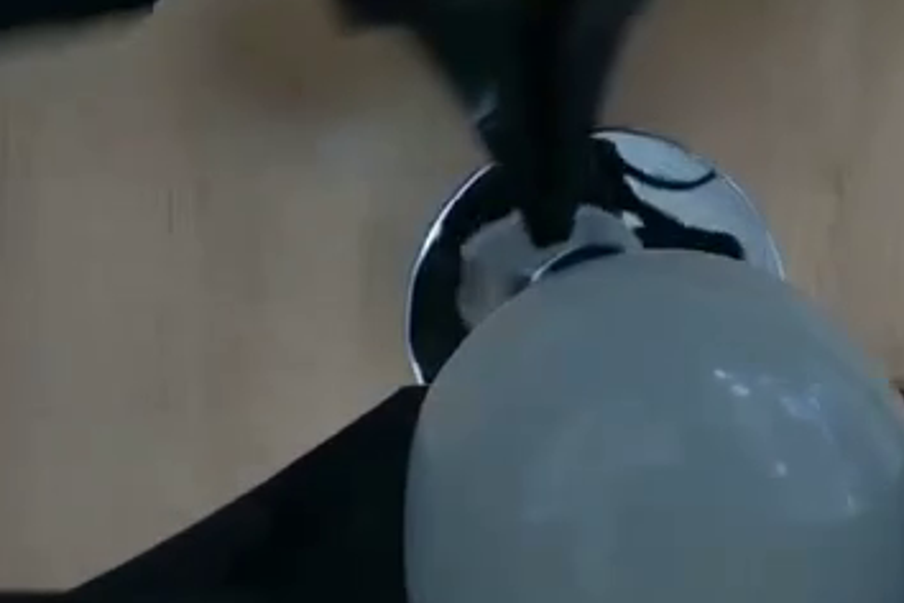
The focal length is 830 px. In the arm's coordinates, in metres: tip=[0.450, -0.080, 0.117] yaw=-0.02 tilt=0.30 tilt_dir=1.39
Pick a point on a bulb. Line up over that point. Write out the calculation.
Bulb: pixel (672, 540)
Where the gripper would land: (647, 416)
Error right in the picture ≈ -0.002 m
Error up in the picture ≈ -0.004 m
Picture right, in the arm's axes = (cos(yaw), sin(yaw)) = (cos(-0.02), sin(-0.02)) = (1.000, -0.020)
Picture up, in the arm's axes = (-sin(yaw), cos(yaw)) = (0.020, 1.000)
Move = error right × picture right + error up × picture up = -0.002 × (1.000, -0.020) + (-0.004) × (0.020, 1.000) = (-0.002, -0.004) m
New position = tip + move = (0.450, -0.080) + (-0.002, -0.004) = (0.448, -0.084) m
Length of the move = √((-0.002)² + (-0.004)²) = 0.004 m
Lined up to begin with (within 0.02 m)? 0.004 < 0.02, so yes
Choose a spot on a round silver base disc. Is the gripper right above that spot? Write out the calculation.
Round silver base disc: pixel (478, 261)
Where the gripper would land: (647, 416)
Error right in the picture ≈ -0.028 m
Error up in the picture ≈ 0.013 m
Picture right, in the arm's axes = (cos(yaw), sin(yaw)) = (cos(-0.02), sin(-0.02)) = (1.000, -0.020)
Picture up, in the arm's axes = (-sin(yaw), cos(yaw)) = (0.020, 1.000)
Move = error right × picture right + error up × picture up = -0.028 × (1.000, -0.020) + 0.013 × (0.020, 1.000) = (-0.028, 0.014) m
New position = tip + move = (0.450, -0.080) + (-0.028, 0.014) = (0.422, -0.066) m
Length of the move = √((-0.028)² + 0.014²) = 0.031 m
Lined up (within 0.02 m)? 0.031 ≥ 0.02, so no
